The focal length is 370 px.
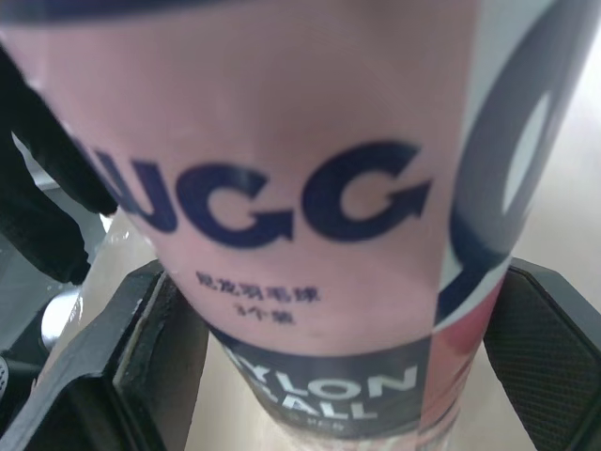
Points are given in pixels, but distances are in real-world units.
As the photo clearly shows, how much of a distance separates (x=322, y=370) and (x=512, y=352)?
0.04m

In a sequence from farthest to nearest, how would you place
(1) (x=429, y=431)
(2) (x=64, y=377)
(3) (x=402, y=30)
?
(1) (x=429, y=431), (2) (x=64, y=377), (3) (x=402, y=30)

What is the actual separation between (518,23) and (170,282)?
0.213 ft

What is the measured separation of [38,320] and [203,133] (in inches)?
16.11

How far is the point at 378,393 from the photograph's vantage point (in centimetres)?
5.9

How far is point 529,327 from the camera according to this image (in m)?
0.07

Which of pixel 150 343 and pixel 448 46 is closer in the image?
pixel 448 46

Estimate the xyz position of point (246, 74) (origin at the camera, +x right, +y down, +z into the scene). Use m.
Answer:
(-0.005, -0.014, 0.035)

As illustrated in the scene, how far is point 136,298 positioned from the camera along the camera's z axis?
0.215 ft

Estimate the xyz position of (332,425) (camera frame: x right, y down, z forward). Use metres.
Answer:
(0.006, 0.036, 0.066)

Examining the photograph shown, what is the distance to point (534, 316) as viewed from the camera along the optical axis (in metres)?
0.07

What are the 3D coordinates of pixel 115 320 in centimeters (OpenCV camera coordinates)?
(-3.1, 1.6, 6.1)

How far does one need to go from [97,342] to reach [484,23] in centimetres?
6.5

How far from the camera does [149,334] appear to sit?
0.196 feet

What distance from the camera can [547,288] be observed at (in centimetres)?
6.7

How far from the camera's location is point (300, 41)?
1.29 inches

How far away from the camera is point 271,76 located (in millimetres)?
35

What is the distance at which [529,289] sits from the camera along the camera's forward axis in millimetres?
68

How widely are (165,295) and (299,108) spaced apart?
0.05m

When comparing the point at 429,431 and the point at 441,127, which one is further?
the point at 429,431

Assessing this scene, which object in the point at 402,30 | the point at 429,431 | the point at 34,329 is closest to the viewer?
the point at 402,30
